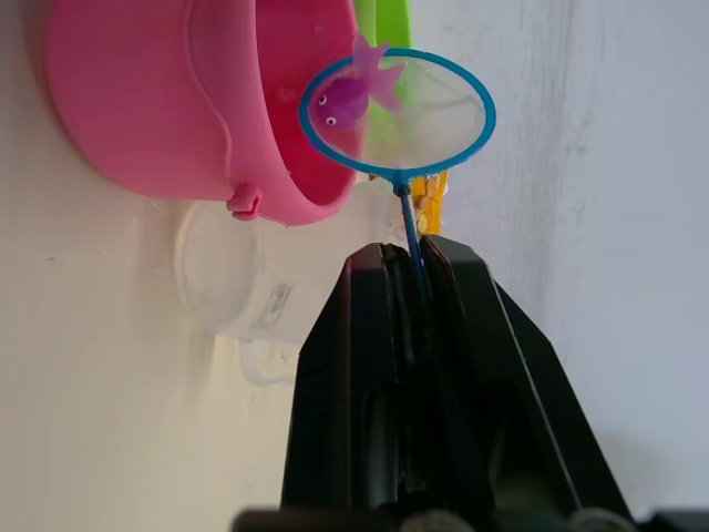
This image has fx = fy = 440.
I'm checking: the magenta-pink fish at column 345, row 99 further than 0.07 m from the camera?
Yes

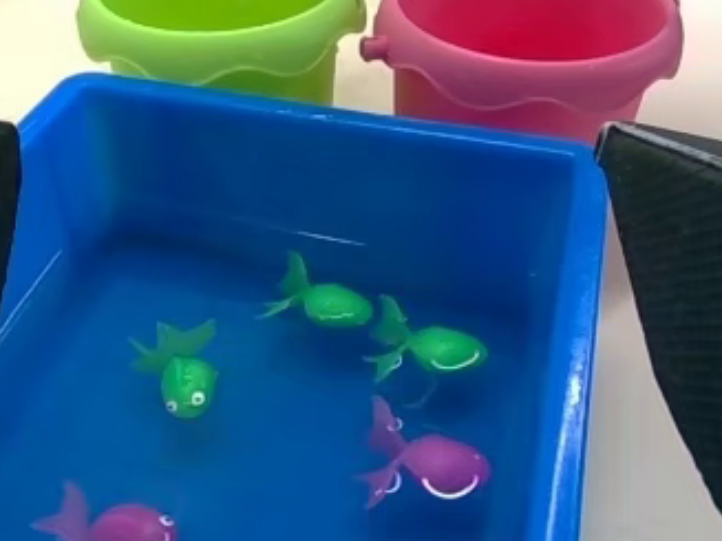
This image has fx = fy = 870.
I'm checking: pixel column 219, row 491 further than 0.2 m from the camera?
Yes

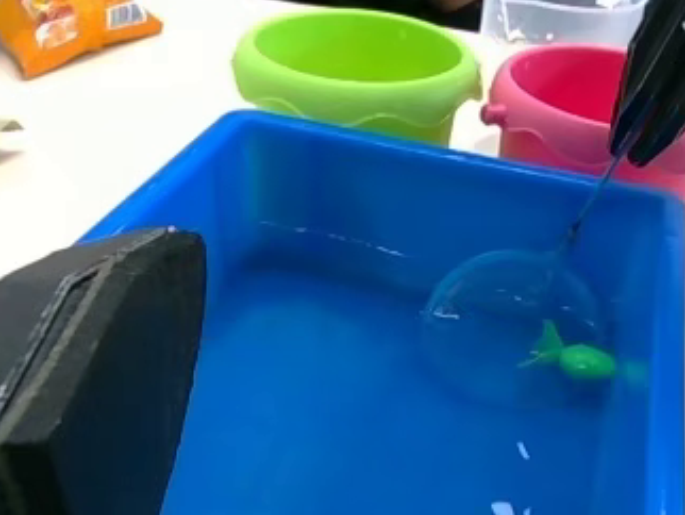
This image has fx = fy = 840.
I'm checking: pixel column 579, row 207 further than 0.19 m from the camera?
Yes

